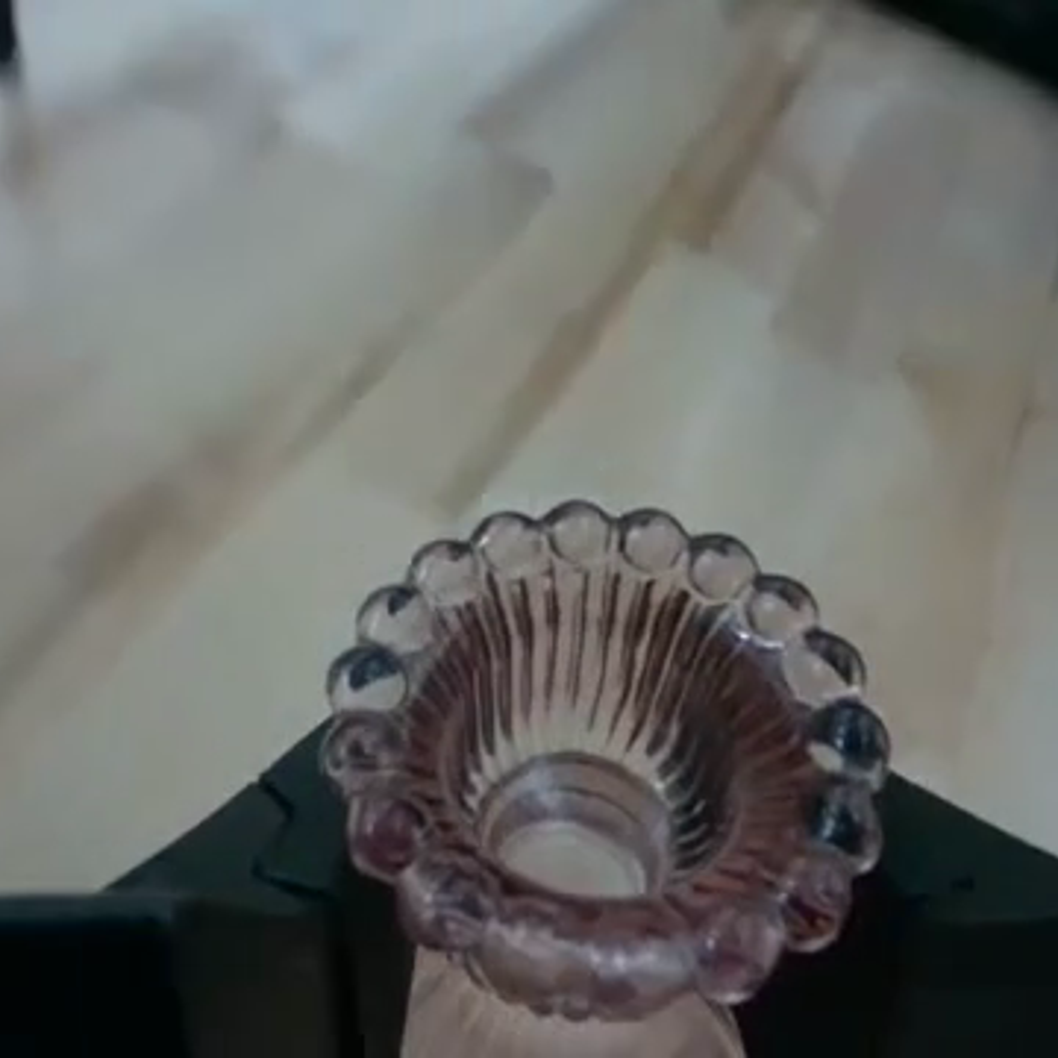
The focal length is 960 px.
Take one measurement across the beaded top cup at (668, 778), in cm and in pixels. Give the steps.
Physical span ≈ 4.1 cm
Opposite edges: (327, 778), (886, 778)
Span in pixels = 886 - 327 = 559 px
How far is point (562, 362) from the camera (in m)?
0.282
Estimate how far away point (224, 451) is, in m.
0.232
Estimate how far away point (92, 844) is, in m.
0.174
